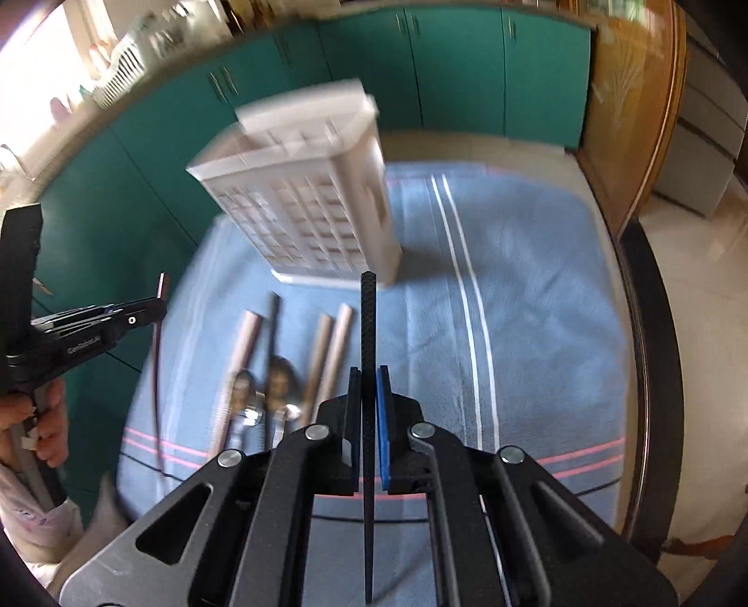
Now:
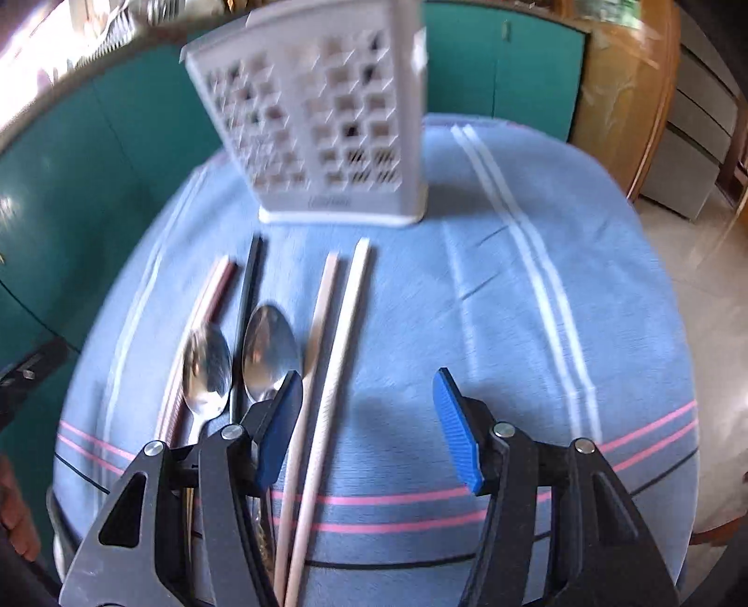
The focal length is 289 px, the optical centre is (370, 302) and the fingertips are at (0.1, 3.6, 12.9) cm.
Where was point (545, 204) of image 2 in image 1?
[498, 263]
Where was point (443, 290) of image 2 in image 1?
[399, 345]
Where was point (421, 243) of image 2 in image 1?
[389, 306]
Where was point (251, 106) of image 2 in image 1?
[251, 213]
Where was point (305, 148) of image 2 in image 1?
[297, 242]
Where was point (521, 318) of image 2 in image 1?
[451, 369]
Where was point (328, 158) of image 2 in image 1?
[315, 249]
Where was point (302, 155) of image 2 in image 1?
[296, 245]
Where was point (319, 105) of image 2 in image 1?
[299, 218]
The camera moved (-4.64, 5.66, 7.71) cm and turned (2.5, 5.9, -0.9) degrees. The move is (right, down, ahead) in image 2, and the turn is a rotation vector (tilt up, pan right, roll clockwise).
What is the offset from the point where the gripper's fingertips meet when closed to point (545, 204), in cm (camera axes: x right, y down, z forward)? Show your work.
In image 1: (498, 263)
Lens distortion: too large to triangulate
Depth by eye: about 20.1 cm
Right of the camera: about 14.9 cm
Down from the camera: about -8.4 cm
From the fingertips = (right, down, depth) - fingertips = (14.9, -8.4, 20.1) - (0.1, 3.6, 12.9) = (14.8, -12.0, 7.2) cm
Is that point where the fingertips would close? no
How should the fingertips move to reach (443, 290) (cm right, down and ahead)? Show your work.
In image 1: (399, 345)
Lens distortion: small
With the camera's turn undone = (399, 345) rotated by (-2.5, -5.9, 0.9) degrees = (368, 358)
Disparity in x = 368 - 443 = -75 px
Pixels from centre = 368 - 370 = -2 px
Depth = (focal length * move right - pixels from centre * move ahead) / disparity = (289 * (-4.64) - (-2) * 7.71) / (-75) = (-1340.96 - (-15.42)) / (-75) = -1325.54 / (-75) = 17.7 cm
Right of the camera: about 4.6 cm
Down from the camera: about -0.8 cm
From the fingertips = (right, down, depth) - fingertips = (4.6, -0.8, 17.7) - (0.1, 3.6, 12.9) = (4.5, -4.4, 4.8) cm
Is that point where the fingertips would close? no
